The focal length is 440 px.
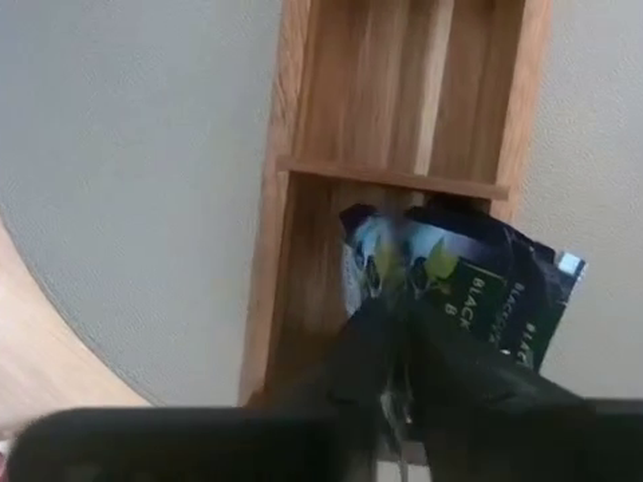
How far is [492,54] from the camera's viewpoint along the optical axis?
6.06 inches

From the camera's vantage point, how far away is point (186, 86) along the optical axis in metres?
0.181

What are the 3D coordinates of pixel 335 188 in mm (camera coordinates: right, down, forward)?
(6, -21, 170)

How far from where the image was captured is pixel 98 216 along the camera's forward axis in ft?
0.623

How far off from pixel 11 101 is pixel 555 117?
0.732ft

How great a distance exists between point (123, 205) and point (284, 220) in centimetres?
8.8

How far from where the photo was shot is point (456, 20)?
16.2 cm

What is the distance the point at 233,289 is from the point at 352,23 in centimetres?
11.7

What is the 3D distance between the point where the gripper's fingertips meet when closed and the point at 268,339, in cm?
4.9

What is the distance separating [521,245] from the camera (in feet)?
0.345

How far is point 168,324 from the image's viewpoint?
0.193 metres

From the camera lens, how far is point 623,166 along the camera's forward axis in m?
0.172

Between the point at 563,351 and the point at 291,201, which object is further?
the point at 563,351

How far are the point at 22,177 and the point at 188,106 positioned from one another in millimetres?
76

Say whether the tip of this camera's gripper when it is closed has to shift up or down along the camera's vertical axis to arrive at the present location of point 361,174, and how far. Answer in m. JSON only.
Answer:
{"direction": "up", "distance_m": 0.040}

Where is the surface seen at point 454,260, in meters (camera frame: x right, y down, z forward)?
(0.035, 0.005, 0.111)

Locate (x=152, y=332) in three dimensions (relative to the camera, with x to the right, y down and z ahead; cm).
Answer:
(-7.3, 4.0, 19.4)

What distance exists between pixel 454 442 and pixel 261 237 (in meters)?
0.084

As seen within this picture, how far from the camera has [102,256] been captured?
0.629ft

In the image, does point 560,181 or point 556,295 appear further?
point 560,181

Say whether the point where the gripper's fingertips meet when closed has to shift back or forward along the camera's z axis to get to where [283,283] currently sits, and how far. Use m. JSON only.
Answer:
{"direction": "forward", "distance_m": 0.037}

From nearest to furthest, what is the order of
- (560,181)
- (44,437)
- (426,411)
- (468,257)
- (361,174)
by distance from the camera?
(44,437) < (426,411) < (468,257) < (361,174) < (560,181)

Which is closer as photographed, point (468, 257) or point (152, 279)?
point (468, 257)

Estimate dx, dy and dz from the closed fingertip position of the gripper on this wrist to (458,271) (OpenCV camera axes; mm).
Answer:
(16, -11, 2)

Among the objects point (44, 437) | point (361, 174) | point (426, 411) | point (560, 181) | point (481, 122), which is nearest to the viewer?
point (44, 437)

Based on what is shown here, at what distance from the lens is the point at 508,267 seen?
0.347 feet

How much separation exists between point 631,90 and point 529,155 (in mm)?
49
